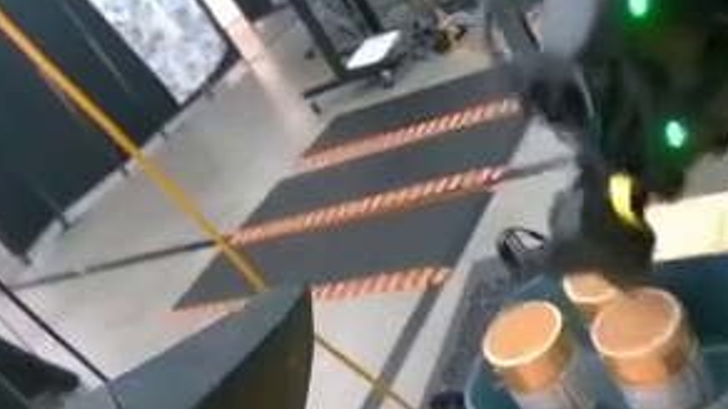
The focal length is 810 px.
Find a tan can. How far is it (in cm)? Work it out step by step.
Pixel: (644, 335)
Edge pixels: (616, 383), (696, 343)
Apparent span = √((696 - 616)² + (383 - 343)²) = 89 px
True span ≈ 5.5 cm
Depth = focal length × true span / apparent span = 810 × 5.5 / 89 = 50.1 cm
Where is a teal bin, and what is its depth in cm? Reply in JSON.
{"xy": [716, 283], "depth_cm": 56.7}
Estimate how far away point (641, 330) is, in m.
0.494
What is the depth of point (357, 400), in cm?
221.1
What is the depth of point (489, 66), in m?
3.724
